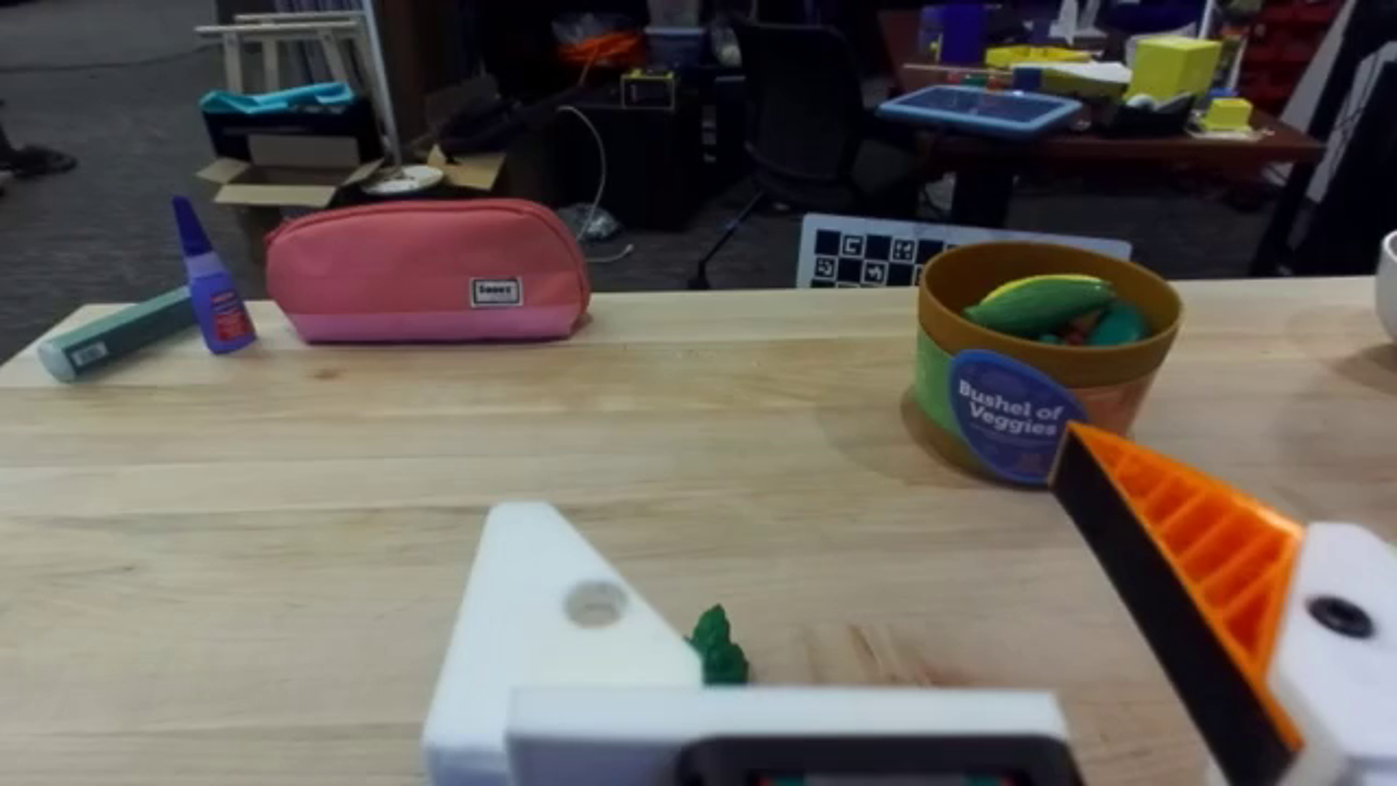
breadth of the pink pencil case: 10.1 cm
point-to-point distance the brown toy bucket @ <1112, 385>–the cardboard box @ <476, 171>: 298.9 cm
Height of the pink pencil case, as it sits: 9.5 cm
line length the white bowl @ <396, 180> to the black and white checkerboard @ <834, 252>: 201.0 cm
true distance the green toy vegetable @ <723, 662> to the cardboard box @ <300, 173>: 329.9 cm
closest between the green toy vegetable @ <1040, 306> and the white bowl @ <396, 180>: the green toy vegetable
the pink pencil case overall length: 23.7 cm
